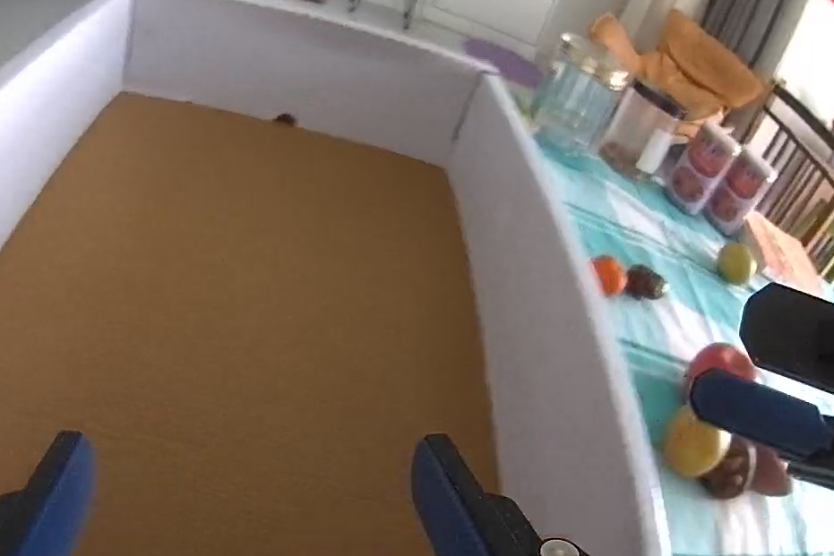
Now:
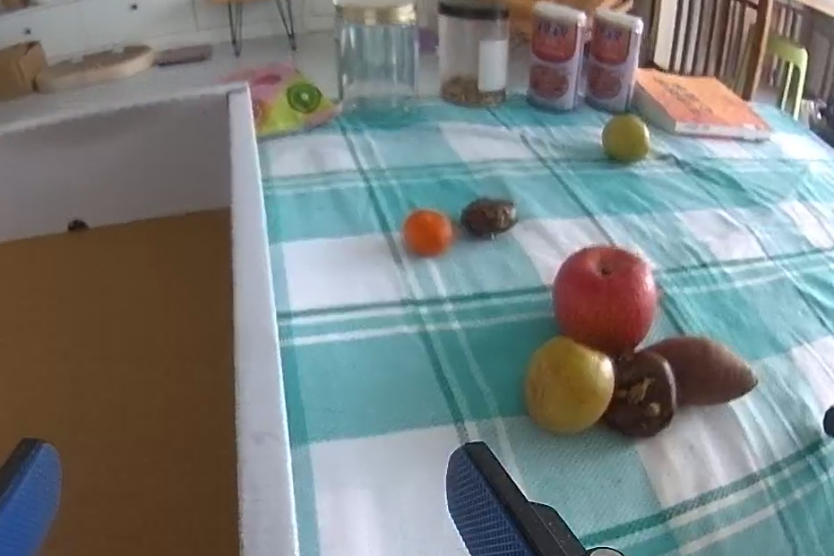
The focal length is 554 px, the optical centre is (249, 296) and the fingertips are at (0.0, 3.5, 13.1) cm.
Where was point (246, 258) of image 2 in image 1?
[581, 254]
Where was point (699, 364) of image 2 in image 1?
[766, 461]
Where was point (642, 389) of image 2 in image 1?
[736, 462]
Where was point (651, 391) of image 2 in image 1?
[741, 466]
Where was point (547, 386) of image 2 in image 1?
[690, 435]
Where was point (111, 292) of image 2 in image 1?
[329, 205]
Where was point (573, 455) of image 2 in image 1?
[683, 492]
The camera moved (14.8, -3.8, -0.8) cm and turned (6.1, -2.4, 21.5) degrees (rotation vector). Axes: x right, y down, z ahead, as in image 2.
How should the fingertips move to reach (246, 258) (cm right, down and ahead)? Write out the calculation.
Match in image 1: (581, 254)
Lens distortion: too large to triangulate
Depth ≈ 22.9 cm
Right of the camera = (x − centre x) × depth ÷ focal length = (246 − 249) × 22.9 ÷ 554 = -0.1 cm
Down from the camera = (y − centre y) × depth ÷ focal length = (258 − 296) × 22.9 ÷ 554 = -1.6 cm
From the fingertips = (right, down, depth) − fingertips = (-0.1, -1.6, 22.9) − (0.0, 3.5, 13.1) = (-0.1, -5.1, 9.8) cm
Is that point where the fingertips would close? no
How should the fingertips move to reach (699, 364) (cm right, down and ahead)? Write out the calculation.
Match in image 1: (766, 461)
Lens distortion: too large to triangulate
Depth ≈ 22.9 cm
Right of the camera ≈ 24.8 cm
Down from the camera ≈ 3.8 cm
From the fingertips = (right, down, depth) − fingertips = (24.8, 3.8, 22.9) − (0.0, 3.5, 13.1) = (24.8, 0.3, 9.8) cm
Is that point where the fingertips would close? no
